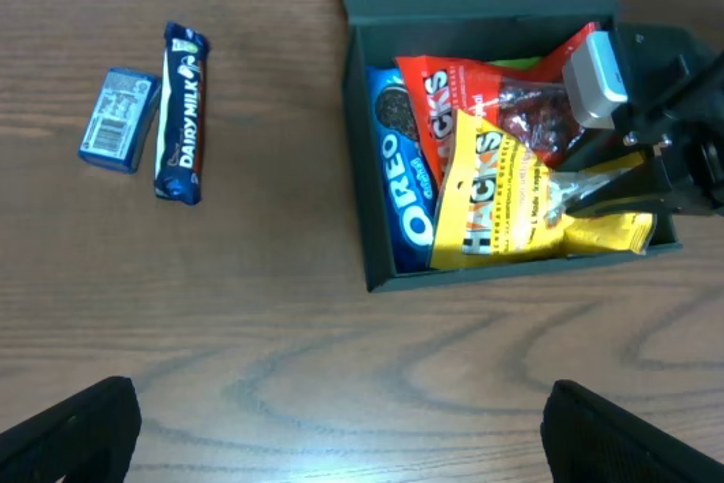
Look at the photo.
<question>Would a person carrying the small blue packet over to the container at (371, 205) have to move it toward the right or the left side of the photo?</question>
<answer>right</answer>
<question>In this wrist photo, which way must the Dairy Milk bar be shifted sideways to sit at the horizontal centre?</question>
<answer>right</answer>
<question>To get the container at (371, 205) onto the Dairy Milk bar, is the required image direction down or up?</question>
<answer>up</answer>
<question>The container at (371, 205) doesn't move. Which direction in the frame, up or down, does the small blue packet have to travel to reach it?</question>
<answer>down</answer>
